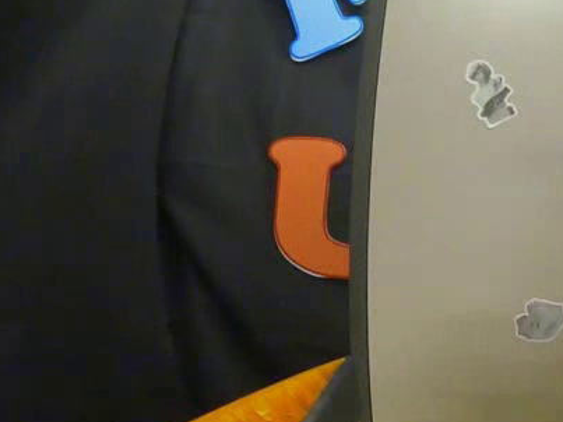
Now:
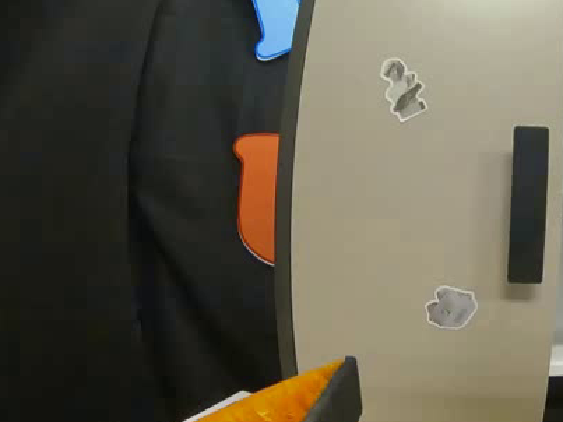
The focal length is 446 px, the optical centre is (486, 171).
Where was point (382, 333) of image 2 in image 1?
[461, 347]
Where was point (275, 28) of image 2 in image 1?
[310, 28]
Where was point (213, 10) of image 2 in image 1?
[242, 9]
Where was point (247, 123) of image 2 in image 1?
[283, 127]
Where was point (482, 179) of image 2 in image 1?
out of view
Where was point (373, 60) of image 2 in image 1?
[458, 62]
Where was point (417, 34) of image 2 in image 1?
[501, 35]
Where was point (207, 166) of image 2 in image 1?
[240, 172]
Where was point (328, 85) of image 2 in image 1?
[410, 88]
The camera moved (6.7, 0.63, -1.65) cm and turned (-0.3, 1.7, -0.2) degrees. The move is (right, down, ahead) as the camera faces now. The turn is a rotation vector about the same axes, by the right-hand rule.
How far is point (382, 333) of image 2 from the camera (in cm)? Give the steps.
Same point in image 1: (461, 347)
Lens distortion: too large to triangulate
Estimated depth ≈ 38.1 cm
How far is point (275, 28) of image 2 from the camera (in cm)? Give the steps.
Same point in image 1: (310, 28)
Lens distortion: too large to triangulate
Estimated depth ≈ 86.5 cm
